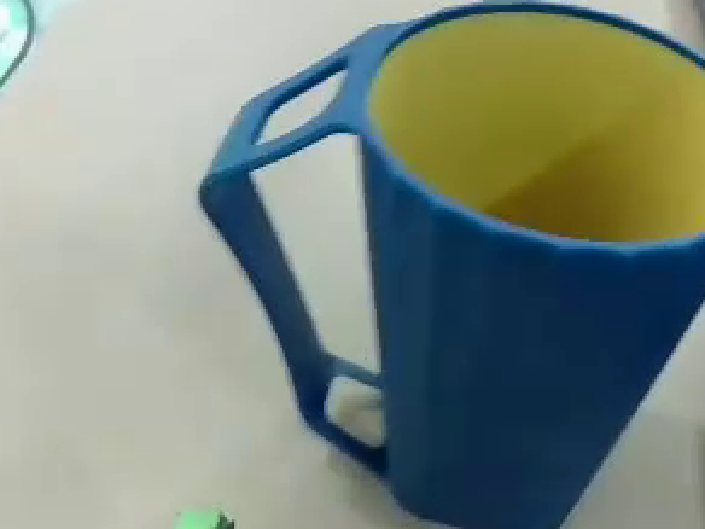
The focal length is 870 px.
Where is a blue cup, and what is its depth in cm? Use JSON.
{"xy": [566, 165], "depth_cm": 20.5}
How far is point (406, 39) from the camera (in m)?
0.164
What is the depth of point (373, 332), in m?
0.266
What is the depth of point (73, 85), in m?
0.331
